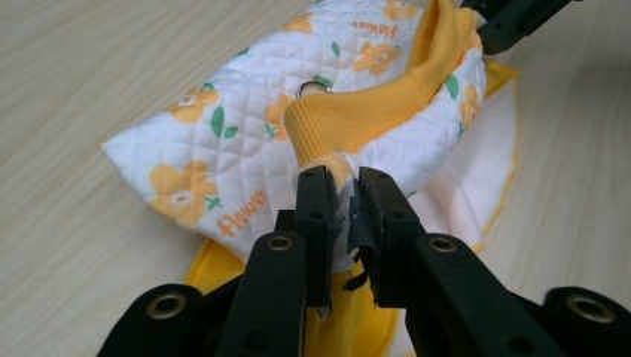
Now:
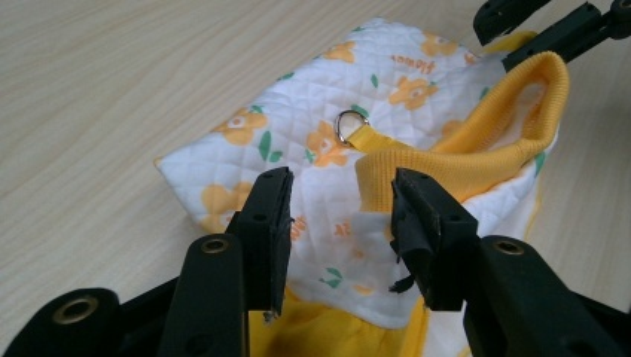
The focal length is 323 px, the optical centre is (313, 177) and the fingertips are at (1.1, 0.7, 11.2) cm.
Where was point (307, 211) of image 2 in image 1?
[268, 186]
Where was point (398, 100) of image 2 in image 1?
[362, 67]
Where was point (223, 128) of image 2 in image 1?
[173, 107]
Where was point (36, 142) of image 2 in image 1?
out of view
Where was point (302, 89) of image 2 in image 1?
[259, 64]
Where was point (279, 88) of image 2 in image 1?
[233, 64]
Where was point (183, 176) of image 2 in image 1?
[130, 157]
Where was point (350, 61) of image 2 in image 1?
[308, 31]
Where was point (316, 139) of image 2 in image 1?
[276, 112]
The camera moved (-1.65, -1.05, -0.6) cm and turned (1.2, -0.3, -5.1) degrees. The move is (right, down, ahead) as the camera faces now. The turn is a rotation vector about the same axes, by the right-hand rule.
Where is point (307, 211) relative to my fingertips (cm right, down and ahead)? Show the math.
Same point in image 1: (268, 186)
Lens distortion: small
With the camera's turn undone = (268, 186) rotated by (-1.2, 0.3, 5.1) degrees = (269, 189)
Shift in x = 269 - 307 = -38 px
Pixels from centre = 269 - 313 = -44 px
Depth = (focal length · move right - pixels from centre · move ahead) / shift = (323 · (-1.65) - (-44) · (-0.6)) / (-38) = (-532.95 - 26.4) / (-38) = -559.35 / (-38) = 14.7 cm
Right of the camera = (x - centre x) · depth / focal length = (307 - 313) · 14.7 / 323 = -0.3 cm
Down from the camera = (y - centre y) · depth / focal length = (211 - 177) · 14.7 / 323 = 1.5 cm
Offset = (right, down, depth) - fingertips = (-0.3, 1.5, 14.7) - (1.1, 0.7, 11.2) = (-1.4, 0.8, 3.5) cm
Is that point where the fingertips would close? no
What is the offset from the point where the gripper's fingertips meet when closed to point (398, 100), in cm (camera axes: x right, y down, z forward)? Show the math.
Same point in image 1: (362, 67)
Lens distortion: small
With the camera's turn undone = (362, 67) rotated by (-1.2, 0.3, 5.1) degrees = (373, 79)
Shift in x = 373 - 398 = -25 px
Pixels from centre = 373 - 313 = 60 px
Depth = (focal length · move right - pixels from centre · move ahead) / shift = (323 · (-1.65) - 60 · (-0.6)) / (-25) = (-532.95 - (-36)) / (-25) = -496.95 / (-25) = 19.9 cm
Right of the camera = (x - centre x) · depth / focal length = (398 - 313) · 19.9 / 323 = 5.2 cm
Down from the camera = (y - centre y) · depth / focal length = (100 - 177) · 19.9 / 323 = -4.7 cm
Offset = (right, down, depth) - fingertips = (5.2, -4.7, 19.9) - (1.1, 0.7, 11.2) = (4.1, -5.4, 8.7) cm
Is that point where the fingertips would close? no
